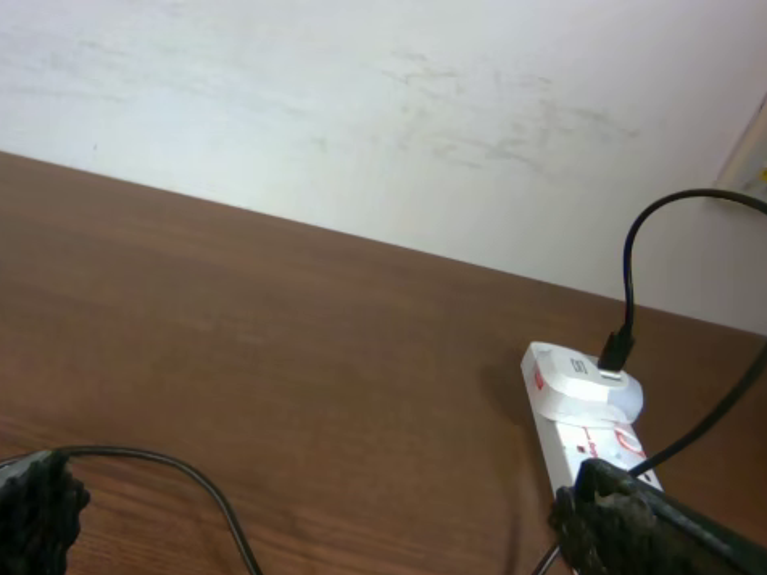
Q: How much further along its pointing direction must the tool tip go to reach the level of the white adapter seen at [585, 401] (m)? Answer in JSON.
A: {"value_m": 0.218}
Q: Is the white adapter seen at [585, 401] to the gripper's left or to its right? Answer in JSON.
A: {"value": "right"}
